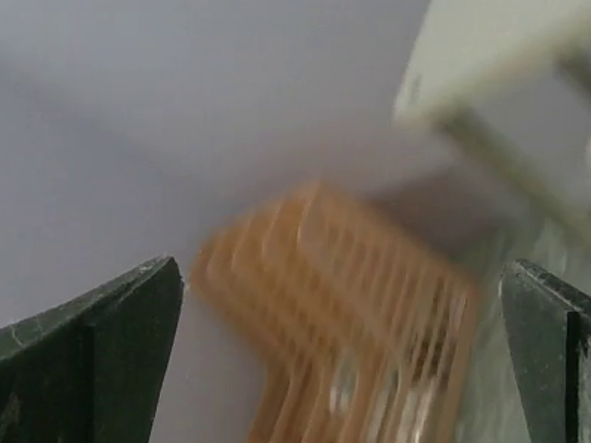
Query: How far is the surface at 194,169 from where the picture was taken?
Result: 93.8 cm
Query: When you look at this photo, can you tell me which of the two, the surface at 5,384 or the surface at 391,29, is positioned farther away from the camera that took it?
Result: the surface at 391,29
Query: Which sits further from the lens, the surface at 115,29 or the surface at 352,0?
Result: the surface at 115,29
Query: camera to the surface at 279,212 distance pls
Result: 72.0 cm
